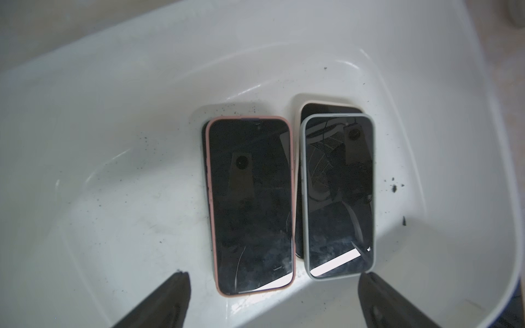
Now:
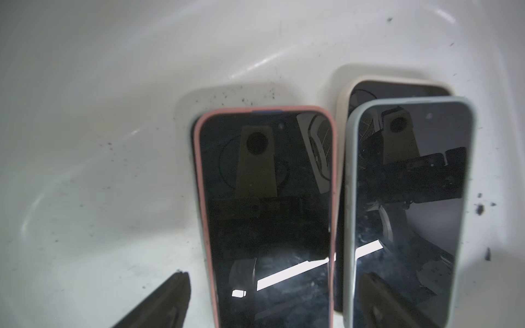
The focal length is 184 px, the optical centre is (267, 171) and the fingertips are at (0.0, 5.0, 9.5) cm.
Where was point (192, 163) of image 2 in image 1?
[202, 150]
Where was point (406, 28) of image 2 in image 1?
[335, 73]
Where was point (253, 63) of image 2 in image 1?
[242, 91]
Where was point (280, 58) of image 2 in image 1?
[259, 88]
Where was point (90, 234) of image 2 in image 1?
[125, 201]
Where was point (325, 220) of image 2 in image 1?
[288, 189]
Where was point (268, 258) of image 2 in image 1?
[251, 215]
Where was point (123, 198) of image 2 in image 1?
[151, 175]
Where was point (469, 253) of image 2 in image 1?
[390, 220]
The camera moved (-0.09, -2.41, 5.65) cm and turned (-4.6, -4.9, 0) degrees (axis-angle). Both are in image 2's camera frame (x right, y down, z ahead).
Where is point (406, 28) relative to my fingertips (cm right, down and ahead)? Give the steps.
In image 1: (335, 73)
Lens distortion: small
Without the rotation = (335, 73) rotated by (4.6, 4.9, 0) degrees = (357, 49)
Disparity in x = 357 − 406 = -49 px
Pixels from centre = 357 − 267 = 90 px
Depth = (focal length × move right − pixels from centre × move ahead) ÷ disparity = (184 × (-0.09) − 90 × 5.65) ÷ (-49) = (-16.56 − 508.5) ÷ (-49) = -525.06 ÷ (-49) = 10.7 cm
Right of the camera ≈ 8.1 cm
Down from the camera ≈ -7.8 cm
From the fingertips = (right, down, depth) − fingertips = (8.1, -7.8, 10.7) − (0.0, 5.0, 9.5) = (8.1, -12.8, 1.2) cm
Would the fingertips close on that exact spot? no
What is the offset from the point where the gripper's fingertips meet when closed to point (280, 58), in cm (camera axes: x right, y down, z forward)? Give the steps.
In image 1: (259, 88)
Lens distortion: small
Without the rotation = (259, 88) rotated by (4.6, 4.9, 0) degrees = (275, 70)
Disparity in y = 70 − 58 = 12 px
Pixels from centre = 70 − 171 = -101 px
Depth = (focal length × move down − pixels from centre × move ahead) ÷ disparity = (184 × (-2.41) − (-101) × 5.65) ÷ 12 = (-443.44 − (-570.65)) ÷ 12 = 127.21 ÷ 12 = 10.6 cm
Right of the camera ≈ 0.8 cm
Down from the camera ≈ -6.1 cm
From the fingertips = (right, down, depth) − fingertips = (0.8, -6.1, 10.6) − (0.0, 5.0, 9.5) = (0.8, -11.1, 1.1) cm
Would the fingertips close on that exact spot? no
